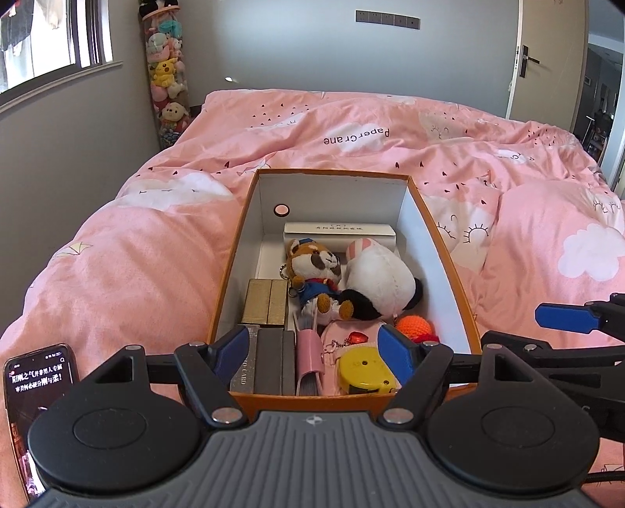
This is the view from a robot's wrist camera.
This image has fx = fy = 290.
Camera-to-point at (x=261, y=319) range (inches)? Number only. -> 10.9
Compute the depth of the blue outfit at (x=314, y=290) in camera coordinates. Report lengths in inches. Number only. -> 12.6
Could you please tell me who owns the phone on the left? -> I can't tell from the photo.
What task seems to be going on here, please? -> Probably packing or unpacking a box.
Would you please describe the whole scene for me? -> An open box with an orange-brown rim sits on a bed with pink, cloud-patterned bedding, holding plush toys, small boxes and other little items. Black gripper parts with blue pads are in the foreground, and a phone lies to the left. Behind the bed are a grey wall, an open door and a hanging holder full of plush toys.
